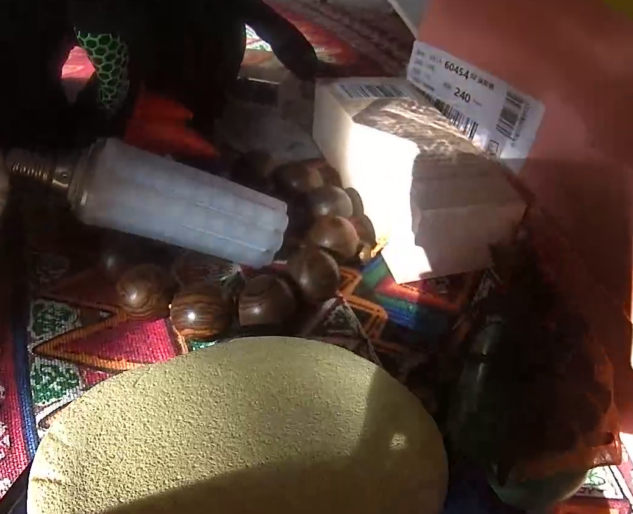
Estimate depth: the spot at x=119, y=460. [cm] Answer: approximately 7 centimeters
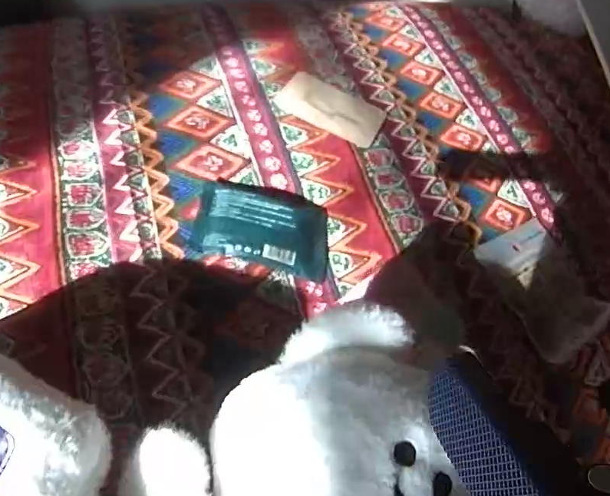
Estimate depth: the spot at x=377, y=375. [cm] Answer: approximately 21 centimeters
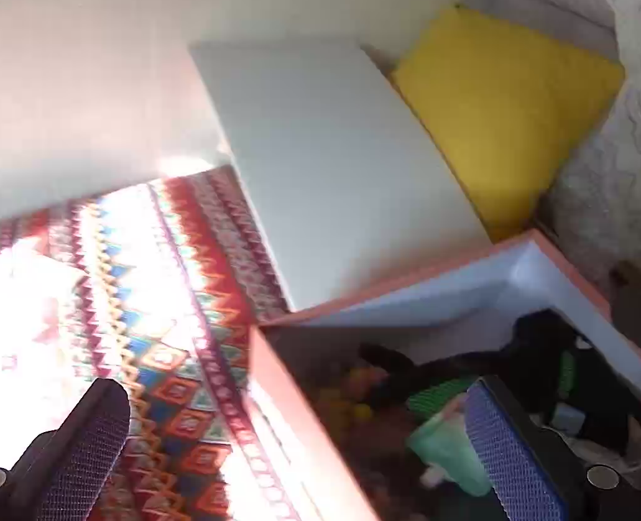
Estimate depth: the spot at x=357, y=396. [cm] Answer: approximately 38 centimeters
